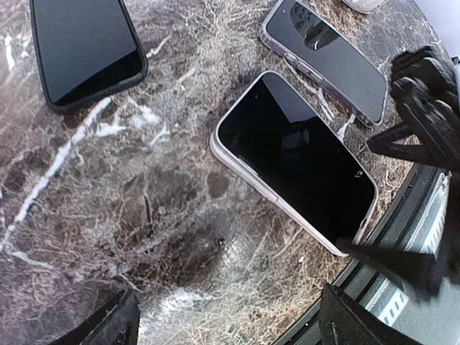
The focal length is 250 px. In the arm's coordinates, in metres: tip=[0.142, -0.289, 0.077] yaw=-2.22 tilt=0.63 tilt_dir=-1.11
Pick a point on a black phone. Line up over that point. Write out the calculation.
Black phone: pixel (90, 54)
Going straight down, the gripper lands at: (198, 268)
Error right in the image ≈ -0.080 m
Error up in the image ≈ 0.143 m
Image right, in the arm's axes = (cos(yaw), sin(yaw)) = (cos(-2.22), sin(-2.22)) = (-0.605, -0.797)
Image up, in the arm's axes = (-sin(yaw), cos(yaw)) = (0.797, -0.605)
Move = error right × image right + error up × image up = -0.080 × (-0.605, -0.797) + 0.143 × (0.797, -0.605) = (0.162, -0.023) m
Goal = tip + move = (0.142, -0.289) + (0.162, -0.023) = (0.304, -0.312) m
Distance to move = √(0.162² + (-0.023)²) = 0.164 m
Lined up to begin with (within 0.02 m)? 0.164 ≥ 0.02, so no
